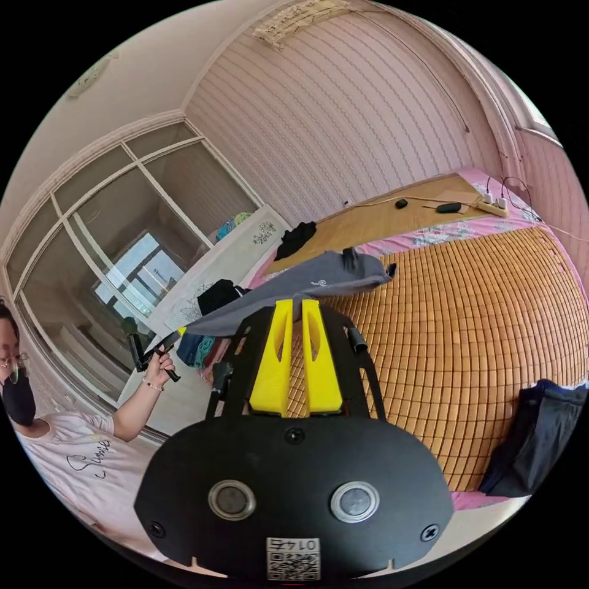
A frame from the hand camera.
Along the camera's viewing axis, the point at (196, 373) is 1.4 m out.
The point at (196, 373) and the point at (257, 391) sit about 1.8 m from each other.
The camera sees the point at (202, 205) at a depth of 1.7 m.
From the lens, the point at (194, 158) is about 1.4 m away.
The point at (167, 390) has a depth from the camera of 1.2 m.
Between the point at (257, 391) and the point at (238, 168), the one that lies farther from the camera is the point at (238, 168).
